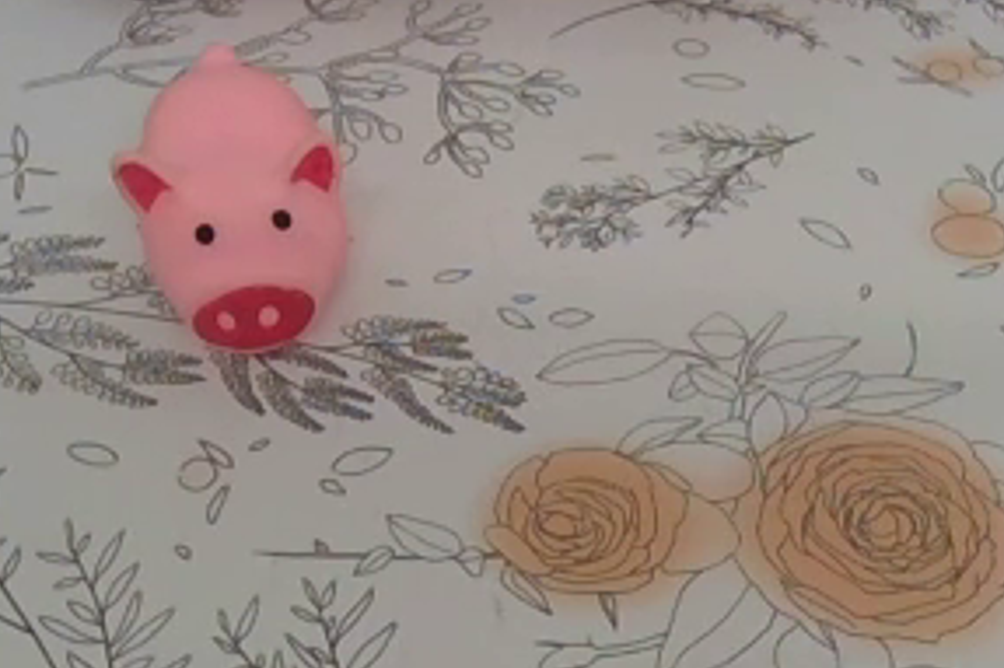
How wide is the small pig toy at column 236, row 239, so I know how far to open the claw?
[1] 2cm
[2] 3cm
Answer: [2] 3cm
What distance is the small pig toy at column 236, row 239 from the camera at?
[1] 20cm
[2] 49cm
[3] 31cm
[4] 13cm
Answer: [1] 20cm
